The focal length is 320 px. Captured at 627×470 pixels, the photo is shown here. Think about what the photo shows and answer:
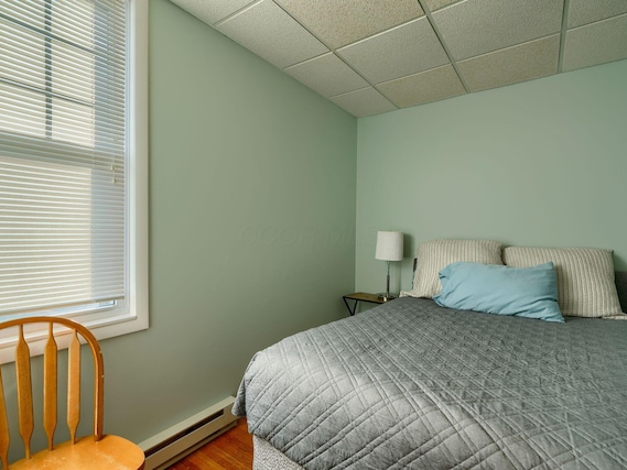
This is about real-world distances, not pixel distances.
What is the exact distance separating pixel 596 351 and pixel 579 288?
810 mm

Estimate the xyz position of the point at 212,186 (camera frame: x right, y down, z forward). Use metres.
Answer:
(-0.62, -0.30, 1.94)

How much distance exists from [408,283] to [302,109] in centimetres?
184

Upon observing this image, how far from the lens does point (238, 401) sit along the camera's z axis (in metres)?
1.38

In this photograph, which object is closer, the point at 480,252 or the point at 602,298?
the point at 602,298

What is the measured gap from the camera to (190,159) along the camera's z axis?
1.81m

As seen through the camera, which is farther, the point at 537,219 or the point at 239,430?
the point at 537,219

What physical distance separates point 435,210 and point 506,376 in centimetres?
194

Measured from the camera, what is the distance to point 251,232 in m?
2.21

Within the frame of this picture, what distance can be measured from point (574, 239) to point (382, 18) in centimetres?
203

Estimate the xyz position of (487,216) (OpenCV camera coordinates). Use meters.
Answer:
(1.44, -0.15, 2.65)

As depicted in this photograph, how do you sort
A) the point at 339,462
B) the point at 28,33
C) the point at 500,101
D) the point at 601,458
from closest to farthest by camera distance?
the point at 601,458 < the point at 339,462 < the point at 28,33 < the point at 500,101

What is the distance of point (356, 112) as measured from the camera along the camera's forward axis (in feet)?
10.5

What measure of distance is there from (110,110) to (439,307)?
2.20 m

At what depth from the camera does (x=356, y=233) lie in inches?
132

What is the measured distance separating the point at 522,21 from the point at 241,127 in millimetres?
1752

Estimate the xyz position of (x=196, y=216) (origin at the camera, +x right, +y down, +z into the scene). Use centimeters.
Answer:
(-68, -11, 185)

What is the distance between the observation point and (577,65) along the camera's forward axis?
7.41 ft

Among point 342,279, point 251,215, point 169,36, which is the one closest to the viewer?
point 169,36

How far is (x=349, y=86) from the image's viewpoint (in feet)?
8.66

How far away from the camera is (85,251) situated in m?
1.42

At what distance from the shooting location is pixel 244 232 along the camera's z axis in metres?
2.15

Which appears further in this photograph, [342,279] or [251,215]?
[342,279]
